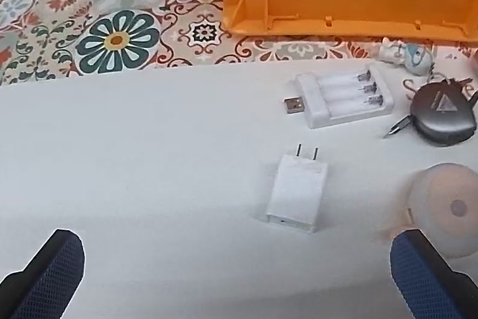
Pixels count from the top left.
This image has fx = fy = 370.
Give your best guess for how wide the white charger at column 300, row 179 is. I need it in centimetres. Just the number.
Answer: 3.4
